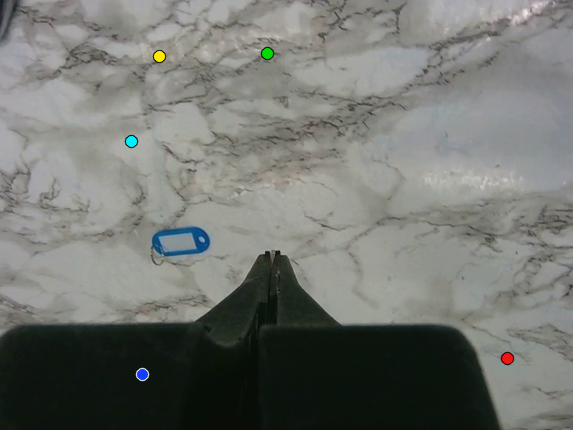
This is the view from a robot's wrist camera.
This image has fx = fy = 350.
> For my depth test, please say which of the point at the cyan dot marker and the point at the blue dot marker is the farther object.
The point at the cyan dot marker
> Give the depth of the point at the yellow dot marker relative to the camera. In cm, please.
~22.5 cm
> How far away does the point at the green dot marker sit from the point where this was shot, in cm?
~21.0 cm
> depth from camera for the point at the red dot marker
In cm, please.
~26.2 cm
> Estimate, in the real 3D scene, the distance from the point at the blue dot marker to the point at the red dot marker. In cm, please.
~30.5 cm
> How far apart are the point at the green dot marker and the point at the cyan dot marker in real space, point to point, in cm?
~11.9 cm
